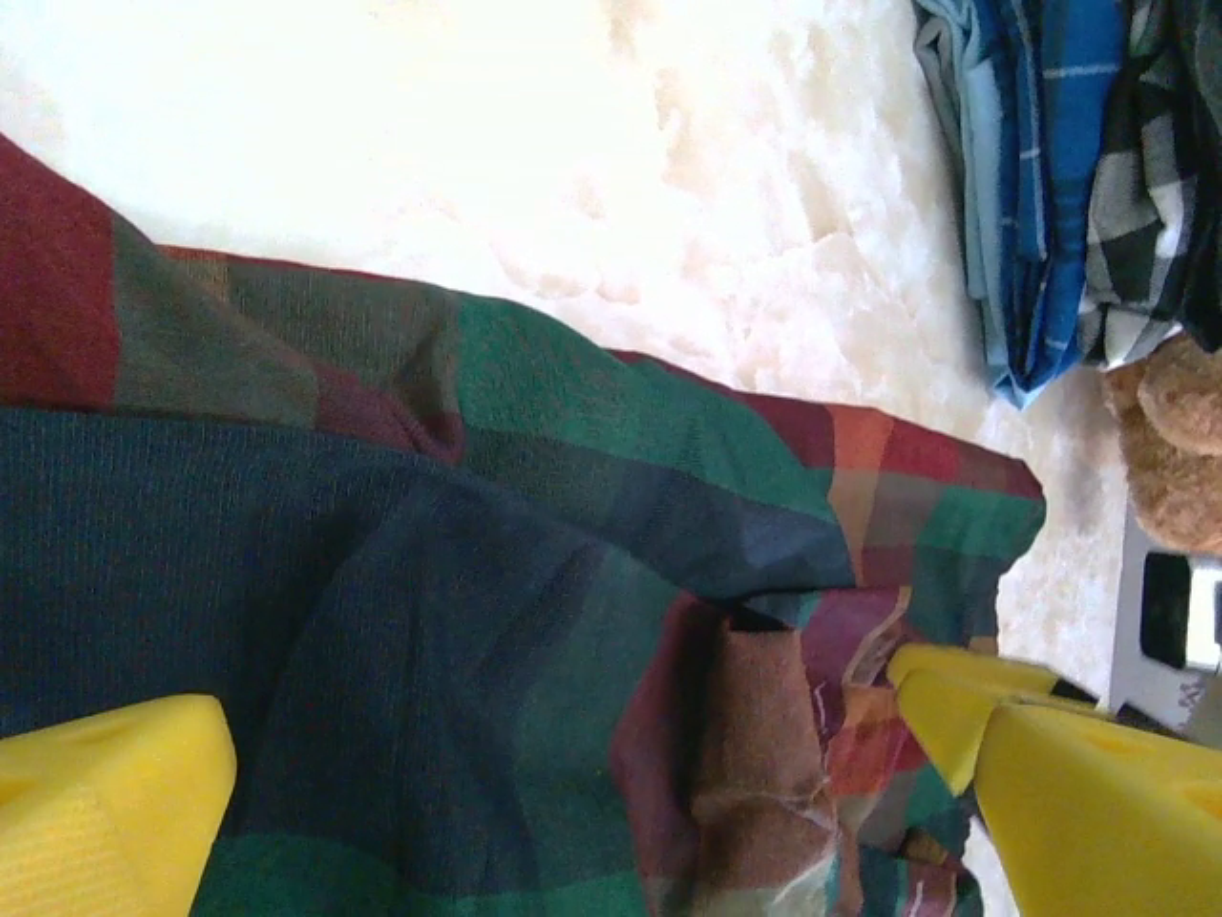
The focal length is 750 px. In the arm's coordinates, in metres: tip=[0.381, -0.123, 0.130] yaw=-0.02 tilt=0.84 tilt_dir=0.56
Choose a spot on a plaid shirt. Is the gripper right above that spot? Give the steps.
Plaid shirt: pixel (1142, 199)
Spot straight below the gripper: (351, 629)
Error right in the picture ≈ 0.346 m
Error up in the picture ≈ 0.146 m
Picture right, in the arm's axes = (cos(yaw), sin(yaw)) = (cos(-0.02), sin(-0.02)) = (1.000, -0.020)
Picture up, in the arm's axes = (-sin(yaw), cos(yaw)) = (0.020, 1.000)
Move = error right · picture right + error up · picture up = 0.346 · (1.000, -0.020) + 0.146 · (0.020, 1.000) = (0.349, 0.139) m
Target = tip + move = (0.381, -0.123) + (0.349, 0.139) = (0.730, 0.016) m
Length of the move = √(0.349² + 0.139²) = 0.376 m
Lined up (within 0.02 m)? 0.376 ≥ 0.02, so no
